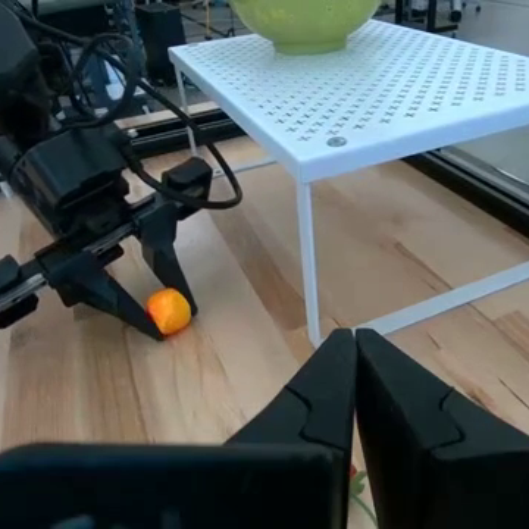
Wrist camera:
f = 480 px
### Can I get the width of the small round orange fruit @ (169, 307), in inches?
1.0 inches.

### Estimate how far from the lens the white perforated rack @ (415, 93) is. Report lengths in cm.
29.7 centimeters.

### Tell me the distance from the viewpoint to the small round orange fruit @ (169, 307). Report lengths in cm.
32.6 centimeters.

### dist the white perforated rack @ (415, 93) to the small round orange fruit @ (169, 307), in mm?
214 millimeters.

